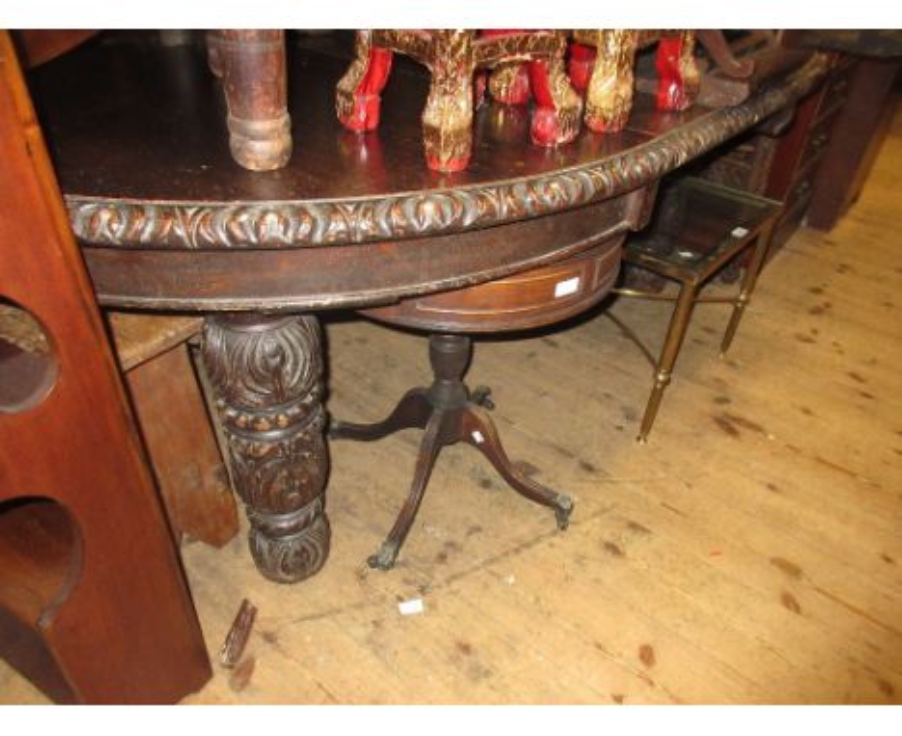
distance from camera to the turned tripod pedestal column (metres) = 2.7
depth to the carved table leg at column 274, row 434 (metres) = 2.1
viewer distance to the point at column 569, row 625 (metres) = 2.4
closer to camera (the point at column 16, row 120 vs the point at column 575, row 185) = point at column 16, row 120
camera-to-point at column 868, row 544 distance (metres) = 2.7
